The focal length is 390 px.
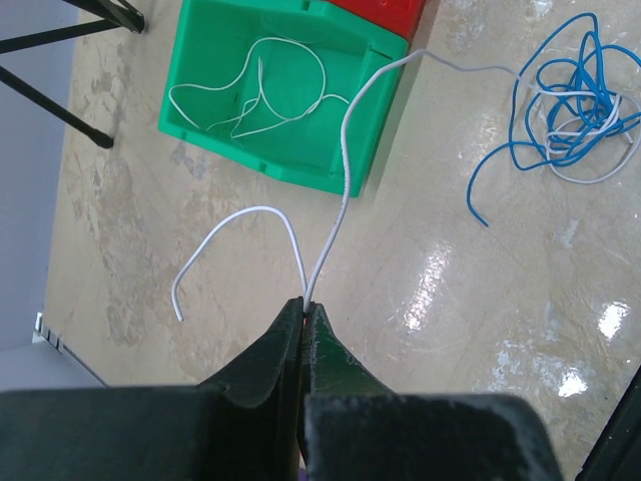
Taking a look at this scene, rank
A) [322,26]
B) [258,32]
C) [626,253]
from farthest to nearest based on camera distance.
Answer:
[258,32]
[322,26]
[626,253]

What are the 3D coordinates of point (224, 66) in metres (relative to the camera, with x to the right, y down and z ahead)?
(-0.093, -0.162, 0.354)

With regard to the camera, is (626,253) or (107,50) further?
(107,50)

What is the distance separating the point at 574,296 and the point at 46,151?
687 millimetres

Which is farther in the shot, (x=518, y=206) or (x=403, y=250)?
(x=403, y=250)

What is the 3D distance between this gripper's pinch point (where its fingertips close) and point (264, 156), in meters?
0.182

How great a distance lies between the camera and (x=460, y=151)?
292mm

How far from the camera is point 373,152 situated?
1.068 ft

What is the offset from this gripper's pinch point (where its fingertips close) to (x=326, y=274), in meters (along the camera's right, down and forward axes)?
(0.007, 0.003, 0.210)

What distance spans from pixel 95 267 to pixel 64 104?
23.9 cm

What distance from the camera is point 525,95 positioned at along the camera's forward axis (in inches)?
10.54

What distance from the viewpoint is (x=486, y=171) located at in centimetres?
28.4

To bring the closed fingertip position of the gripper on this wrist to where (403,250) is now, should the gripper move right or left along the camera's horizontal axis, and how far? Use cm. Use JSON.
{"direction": "right", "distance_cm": 7.1}

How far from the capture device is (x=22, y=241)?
0.601 meters

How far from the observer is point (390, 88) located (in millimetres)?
286

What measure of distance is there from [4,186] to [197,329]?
379 mm

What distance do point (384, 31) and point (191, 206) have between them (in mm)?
276

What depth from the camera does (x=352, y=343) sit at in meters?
0.350

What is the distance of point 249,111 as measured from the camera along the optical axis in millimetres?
375

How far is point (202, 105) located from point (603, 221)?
0.327m

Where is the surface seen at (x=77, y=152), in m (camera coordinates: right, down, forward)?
(-0.351, -0.128, 0.544)

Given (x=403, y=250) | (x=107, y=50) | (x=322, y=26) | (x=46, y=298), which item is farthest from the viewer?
(x=46, y=298)

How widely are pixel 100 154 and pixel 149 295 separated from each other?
0.662 ft

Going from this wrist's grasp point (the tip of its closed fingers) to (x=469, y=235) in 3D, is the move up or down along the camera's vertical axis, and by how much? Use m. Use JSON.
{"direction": "up", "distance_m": 0.030}

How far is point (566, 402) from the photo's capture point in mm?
269

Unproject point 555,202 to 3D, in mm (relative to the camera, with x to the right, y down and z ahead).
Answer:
(156, -28, 264)

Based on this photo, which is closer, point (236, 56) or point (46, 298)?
point (236, 56)
